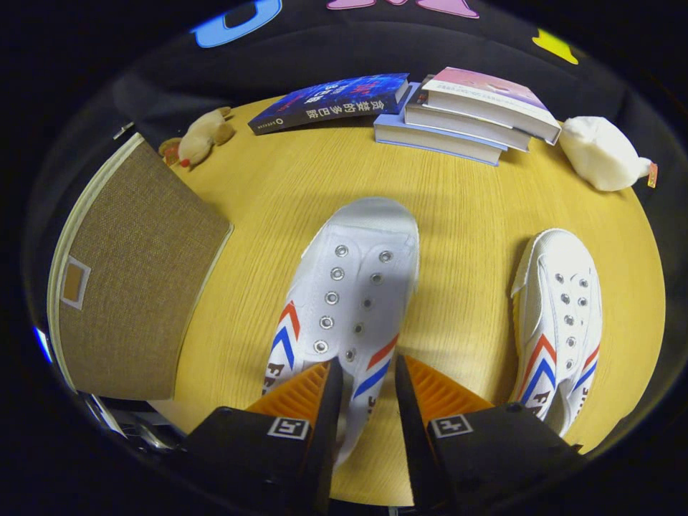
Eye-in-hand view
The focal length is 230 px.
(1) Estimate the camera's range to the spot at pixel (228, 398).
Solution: about 17.9 centimetres
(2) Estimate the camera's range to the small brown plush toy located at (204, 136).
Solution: about 36.0 centimetres
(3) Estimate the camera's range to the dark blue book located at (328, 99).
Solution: about 26.7 centimetres
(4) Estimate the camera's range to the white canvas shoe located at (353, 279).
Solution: about 15.3 centimetres
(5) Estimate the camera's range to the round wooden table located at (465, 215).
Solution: about 21.0 centimetres
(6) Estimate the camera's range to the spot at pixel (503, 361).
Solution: about 14.1 centimetres
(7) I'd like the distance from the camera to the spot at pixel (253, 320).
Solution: about 21.1 centimetres
